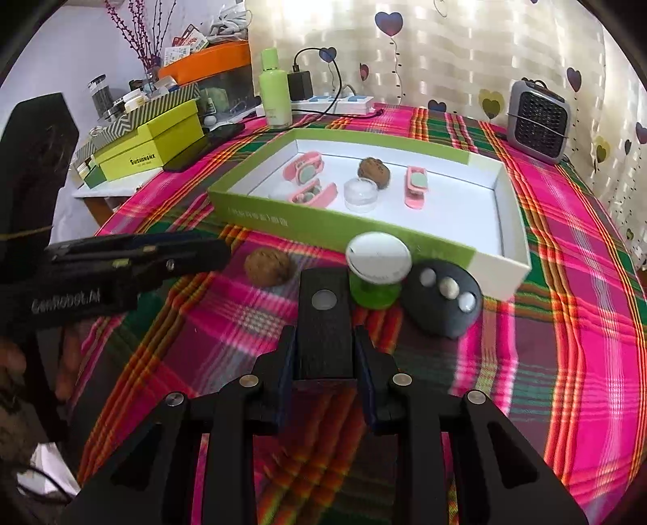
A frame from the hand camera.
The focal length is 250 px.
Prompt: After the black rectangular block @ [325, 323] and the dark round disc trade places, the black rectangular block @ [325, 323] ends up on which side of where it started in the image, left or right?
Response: right

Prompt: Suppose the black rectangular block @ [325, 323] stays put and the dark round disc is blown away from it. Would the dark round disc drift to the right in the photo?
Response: yes

